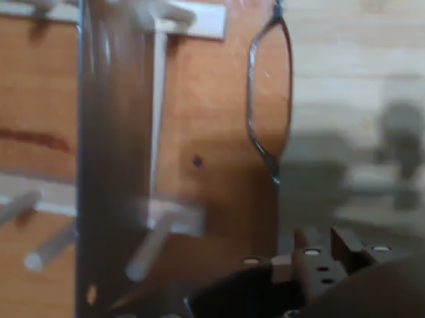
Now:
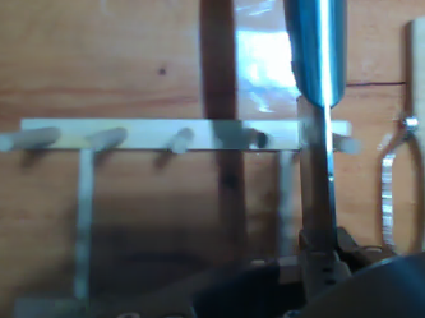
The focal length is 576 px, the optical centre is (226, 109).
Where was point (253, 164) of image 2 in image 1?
hidden
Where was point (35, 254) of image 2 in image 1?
out of view
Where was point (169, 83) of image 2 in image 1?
out of view
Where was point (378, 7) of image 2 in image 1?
out of view
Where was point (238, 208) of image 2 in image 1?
hidden
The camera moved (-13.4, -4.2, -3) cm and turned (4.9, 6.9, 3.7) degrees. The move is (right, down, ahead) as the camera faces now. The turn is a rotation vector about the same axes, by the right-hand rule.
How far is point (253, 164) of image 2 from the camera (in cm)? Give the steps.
Match in image 1: hidden, so can't triangulate
Depth by eye ≈ 39.3 cm
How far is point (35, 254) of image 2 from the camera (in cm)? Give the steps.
Match in image 1: out of view, so can't triangulate
Depth by eye ≈ 38.7 cm
